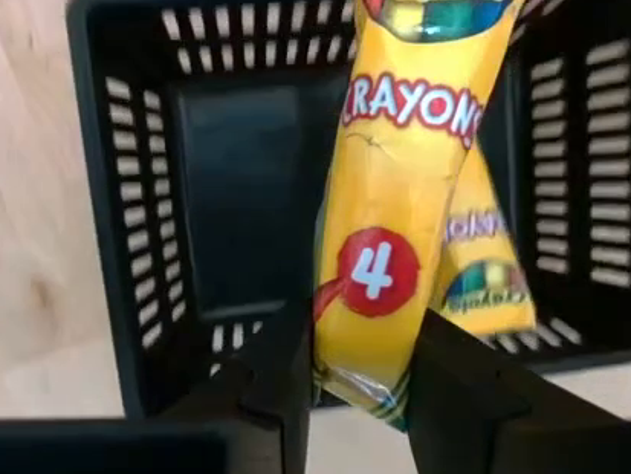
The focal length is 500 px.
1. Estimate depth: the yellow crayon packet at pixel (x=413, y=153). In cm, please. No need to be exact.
Roughly 8cm from the viewpoint.
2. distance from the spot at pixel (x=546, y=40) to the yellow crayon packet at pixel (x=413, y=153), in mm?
Estimated: 119mm.
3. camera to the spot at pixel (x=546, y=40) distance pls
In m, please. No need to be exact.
Roughly 0.17m.
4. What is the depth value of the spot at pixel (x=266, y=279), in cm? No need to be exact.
Approximately 19cm.
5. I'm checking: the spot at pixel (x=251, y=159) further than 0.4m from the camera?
No.
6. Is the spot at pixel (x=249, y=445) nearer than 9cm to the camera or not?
Yes.
